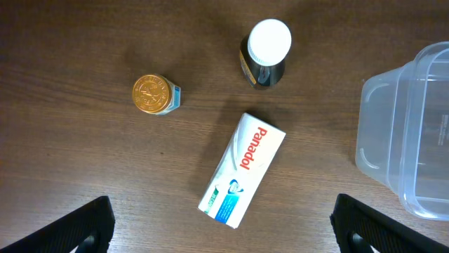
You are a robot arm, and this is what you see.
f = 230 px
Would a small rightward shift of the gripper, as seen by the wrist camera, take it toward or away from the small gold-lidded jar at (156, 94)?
away from
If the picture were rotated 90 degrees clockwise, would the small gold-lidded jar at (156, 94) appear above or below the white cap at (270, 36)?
above
